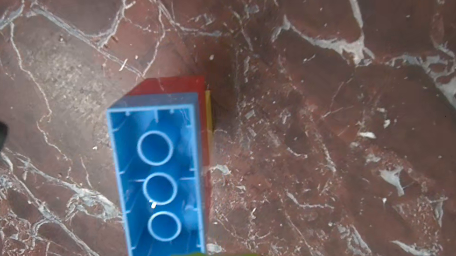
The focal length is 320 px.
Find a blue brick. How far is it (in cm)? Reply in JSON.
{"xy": [153, 122], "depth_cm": 12.1}
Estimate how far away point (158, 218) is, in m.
0.13
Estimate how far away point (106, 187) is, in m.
0.23
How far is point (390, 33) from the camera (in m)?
0.20
